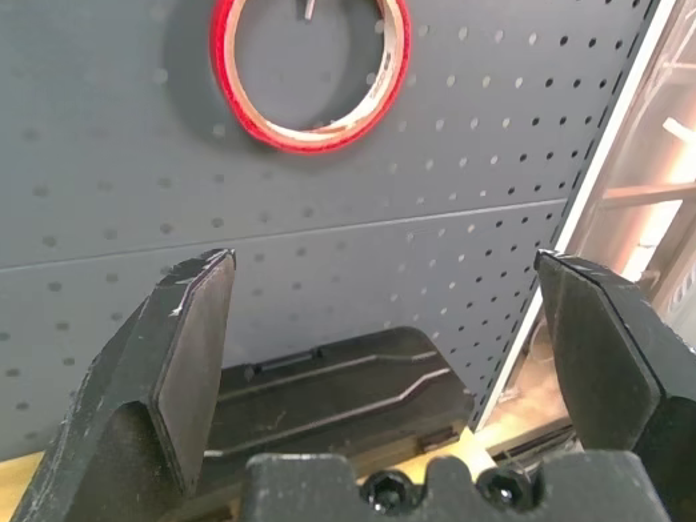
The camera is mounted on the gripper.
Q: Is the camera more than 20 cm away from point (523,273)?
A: yes
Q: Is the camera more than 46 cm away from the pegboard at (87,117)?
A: no
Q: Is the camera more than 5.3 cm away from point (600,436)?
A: yes
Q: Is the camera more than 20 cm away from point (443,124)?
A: yes
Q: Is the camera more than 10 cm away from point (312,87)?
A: yes
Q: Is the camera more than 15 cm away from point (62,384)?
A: yes
